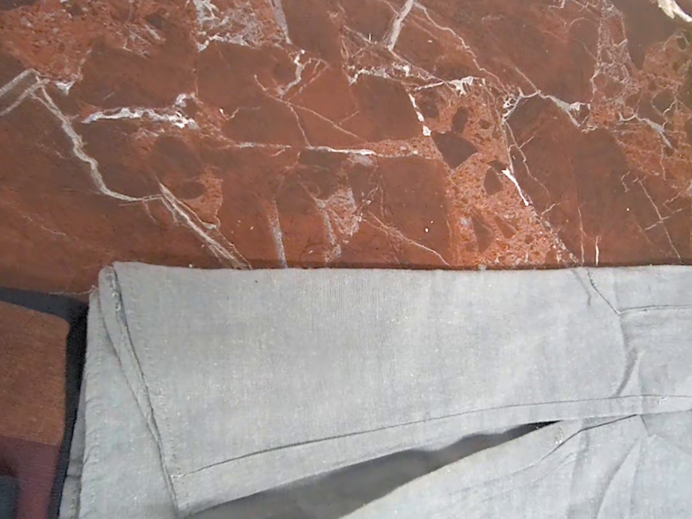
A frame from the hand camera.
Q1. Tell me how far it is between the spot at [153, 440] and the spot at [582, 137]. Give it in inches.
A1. approx. 13.3 inches

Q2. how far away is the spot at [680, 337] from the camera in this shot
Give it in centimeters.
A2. approx. 33.3 centimeters

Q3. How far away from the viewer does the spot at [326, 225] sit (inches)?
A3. approx. 11.3 inches

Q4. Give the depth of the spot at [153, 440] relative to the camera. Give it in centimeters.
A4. approx. 22.2 centimeters

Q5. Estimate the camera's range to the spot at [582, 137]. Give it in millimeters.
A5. approx. 373 millimeters

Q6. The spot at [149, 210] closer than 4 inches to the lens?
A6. no

